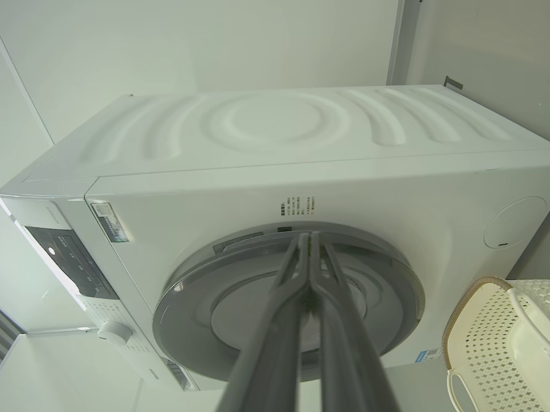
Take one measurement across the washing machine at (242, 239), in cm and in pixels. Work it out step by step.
Physical size ≈ 76.1 cm
Edge pixels: (34, 247), (537, 228)
Apparent size = sqrt((537 - 34)^2 + (247 - 228)^2) = 503 px
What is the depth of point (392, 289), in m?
0.465
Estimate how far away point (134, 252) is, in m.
0.383
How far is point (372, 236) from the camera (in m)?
0.412
